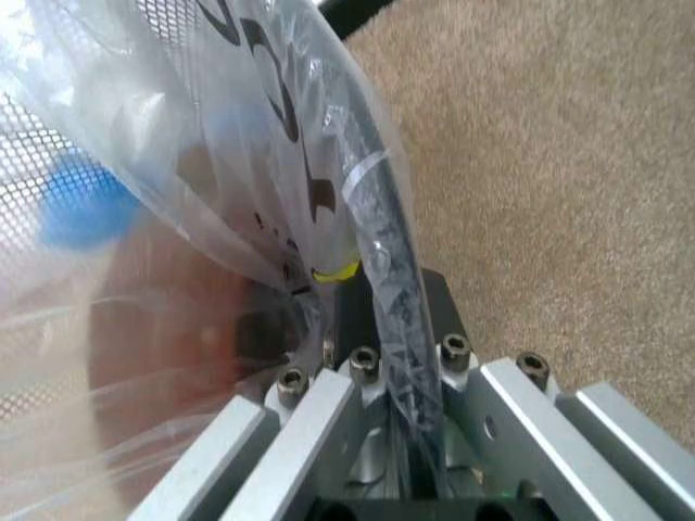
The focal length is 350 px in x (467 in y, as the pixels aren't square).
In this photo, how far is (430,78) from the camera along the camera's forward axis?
0.40 metres

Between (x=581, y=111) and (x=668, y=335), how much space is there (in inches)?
6.17

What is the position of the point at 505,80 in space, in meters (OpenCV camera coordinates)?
(0.163, -0.139, 0.354)

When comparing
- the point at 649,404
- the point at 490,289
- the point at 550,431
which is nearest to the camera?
the point at 550,431

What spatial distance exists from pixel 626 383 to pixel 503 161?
0.574 ft

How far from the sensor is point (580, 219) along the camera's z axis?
1.001ft

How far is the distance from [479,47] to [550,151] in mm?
116

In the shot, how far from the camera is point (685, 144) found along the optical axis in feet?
0.90

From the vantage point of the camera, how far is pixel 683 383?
256mm

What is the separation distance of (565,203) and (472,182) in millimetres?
83

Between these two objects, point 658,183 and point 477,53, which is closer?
point 658,183

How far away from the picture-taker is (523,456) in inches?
2.68

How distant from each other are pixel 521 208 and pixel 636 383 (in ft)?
0.45

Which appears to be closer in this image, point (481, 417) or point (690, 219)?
point (481, 417)

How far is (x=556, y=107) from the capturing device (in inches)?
12.86

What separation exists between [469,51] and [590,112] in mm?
128

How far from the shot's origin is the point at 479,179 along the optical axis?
13.93 inches

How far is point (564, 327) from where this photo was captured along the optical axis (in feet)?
0.98

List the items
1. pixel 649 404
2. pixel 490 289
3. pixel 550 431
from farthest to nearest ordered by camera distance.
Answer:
pixel 490 289 → pixel 649 404 → pixel 550 431

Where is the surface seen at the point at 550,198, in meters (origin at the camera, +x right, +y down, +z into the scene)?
(0.188, -0.045, 0.320)

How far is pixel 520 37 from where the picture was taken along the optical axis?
1.153ft

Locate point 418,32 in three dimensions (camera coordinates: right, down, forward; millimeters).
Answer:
(87, -204, 410)

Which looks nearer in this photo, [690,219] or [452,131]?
[690,219]
